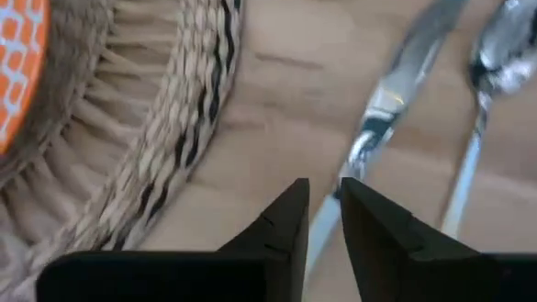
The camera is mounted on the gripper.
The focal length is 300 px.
To push the knife at (x=403, y=72) toward the spoon at (x=509, y=35), which side of the knife at (x=403, y=72) does my hand go on, left or right, from the camera's view?
=> left
Which horizontal direction in the image must a gripper holding the knife at (x=403, y=72) go to deliver it to the spoon at (x=509, y=35), right or left?
=> right
